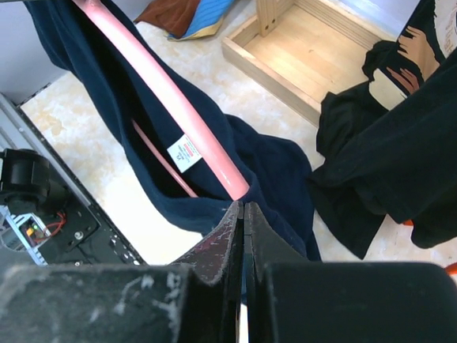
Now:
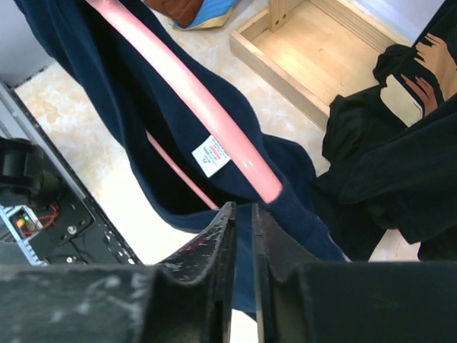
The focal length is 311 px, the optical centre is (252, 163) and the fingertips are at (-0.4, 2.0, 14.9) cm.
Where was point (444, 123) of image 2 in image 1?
[411, 100]
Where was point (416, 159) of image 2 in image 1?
[389, 135]
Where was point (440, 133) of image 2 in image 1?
[408, 109]
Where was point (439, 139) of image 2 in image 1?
[407, 114]
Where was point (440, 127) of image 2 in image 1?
[408, 104]
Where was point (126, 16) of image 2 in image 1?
[108, 17]
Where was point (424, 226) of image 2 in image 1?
[408, 204]
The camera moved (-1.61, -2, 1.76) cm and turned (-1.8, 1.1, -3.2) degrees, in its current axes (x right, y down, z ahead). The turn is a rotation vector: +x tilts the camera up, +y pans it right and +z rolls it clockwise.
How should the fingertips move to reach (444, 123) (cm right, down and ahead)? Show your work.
Same point in image 1: (411, 100)
Lens distortion: small
Without the rotation = (411, 100) rotated by (1.8, -1.1, 3.2) degrees = (408, 99)
Parallax in x = 408 - 444 = -36 px
Pixels from centre = 408 - 252 = 156 px
Depth = (focal length * move right - pixels from centre * move ahead) / parallax = (311 * (-1.61) - 156 * 1.76) / (-36) = (-500.71 - 274.56) / (-36) = -775.27 / (-36) = 21.5 cm
Right of the camera ≈ 13.4 cm
Down from the camera ≈ -2.8 cm
From the fingertips = (right, down, depth) - fingertips = (13.4, -2.8, 21.5) - (-0.4, 2.0, 14.9) = (13.8, -4.8, 6.6) cm
Between the fingers? no
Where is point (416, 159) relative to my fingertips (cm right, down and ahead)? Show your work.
Same point in image 1: (389, 135)
Lens distortion: small
Without the rotation = (389, 135) rotated by (1.8, -1.1, 3.2) degrees = (384, 133)
Parallax in x = 384 - 416 = -32 px
Pixels from centre = 384 - 252 = 132 px
Depth = (focal length * move right - pixels from centre * move ahead) / parallax = (311 * (-1.61) - 132 * 1.76) / (-32) = (-500.71 - 232.32) / (-32) = -733.03 / (-32) = 22.9 cm
Right of the camera = (x - centre x) * depth / focal length = (416 - 252) * 22.9 / 311 = 12.1 cm
Down from the camera = (y - centre y) * depth / focal length = (159 - 163) * 22.9 / 311 = -0.3 cm
From the fingertips = (right, down, depth) - fingertips = (12.1, -0.3, 22.9) - (-0.4, 2.0, 14.9) = (12.5, -2.3, 8.0) cm
Between the fingers? no
